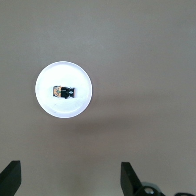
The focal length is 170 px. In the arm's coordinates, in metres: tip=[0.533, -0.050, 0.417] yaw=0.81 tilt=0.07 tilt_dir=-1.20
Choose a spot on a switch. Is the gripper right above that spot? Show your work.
Switch: pixel (63, 92)
Where the gripper would land: (82, 100)
Gap right in the image ~ -0.059 m
Gap up in the image ~ 0.030 m
Image right, in the arm's axes = (cos(yaw), sin(yaw)) = (cos(0.81), sin(0.81)) = (0.689, 0.724)
Image up, in the arm's axes = (-sin(yaw), cos(yaw)) = (-0.724, 0.689)
Move = gap right * image right + gap up * image up = -0.059 * (0.689, 0.724) + 0.030 * (-0.724, 0.689) = (-0.062, -0.022) m
Target = tip + move = (0.533, -0.050) + (-0.062, -0.022) = (0.471, -0.072) m
Length of the move = sqrt((-0.062)**2 + (-0.022)**2) = 0.066 m
Lined up (within 0.02 m)? 0.066 >= 0.02, so no
